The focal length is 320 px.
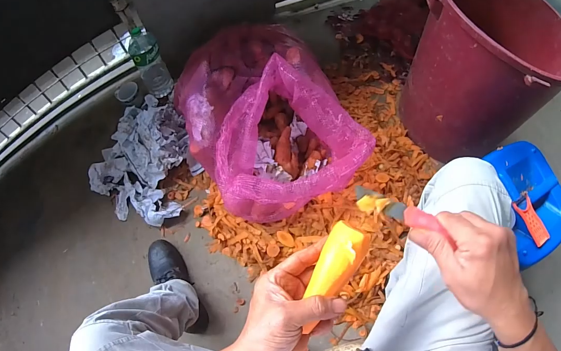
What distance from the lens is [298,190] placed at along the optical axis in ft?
2.321

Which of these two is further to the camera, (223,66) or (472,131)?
(223,66)

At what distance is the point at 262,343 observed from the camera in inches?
10.74

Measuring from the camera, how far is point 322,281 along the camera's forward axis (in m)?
0.300

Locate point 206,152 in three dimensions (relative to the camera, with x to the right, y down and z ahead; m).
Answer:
(-0.192, -0.060, 0.816)

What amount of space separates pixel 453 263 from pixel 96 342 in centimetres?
44.3

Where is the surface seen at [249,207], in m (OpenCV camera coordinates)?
(-0.079, 0.080, 0.806)

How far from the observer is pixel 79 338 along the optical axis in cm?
33.9

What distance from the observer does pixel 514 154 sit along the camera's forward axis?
59.8 centimetres

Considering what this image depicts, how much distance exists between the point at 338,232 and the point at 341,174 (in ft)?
1.392

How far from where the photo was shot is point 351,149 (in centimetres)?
75.5

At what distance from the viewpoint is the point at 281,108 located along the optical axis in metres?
0.973

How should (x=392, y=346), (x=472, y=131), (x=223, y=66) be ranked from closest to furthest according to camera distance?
(x=392, y=346) → (x=472, y=131) → (x=223, y=66)

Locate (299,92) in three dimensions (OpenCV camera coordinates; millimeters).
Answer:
(42, -193, 727)

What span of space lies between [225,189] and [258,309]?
0.489m

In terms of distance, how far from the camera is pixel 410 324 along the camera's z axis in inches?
15.66

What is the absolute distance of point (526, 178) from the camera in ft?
1.967

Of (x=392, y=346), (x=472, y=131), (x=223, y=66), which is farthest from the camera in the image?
(x=223, y=66)

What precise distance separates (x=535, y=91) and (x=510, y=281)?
0.527 meters

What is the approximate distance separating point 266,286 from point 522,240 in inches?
22.24

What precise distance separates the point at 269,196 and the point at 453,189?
41.1 centimetres

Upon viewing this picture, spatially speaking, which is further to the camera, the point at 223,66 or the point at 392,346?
the point at 223,66
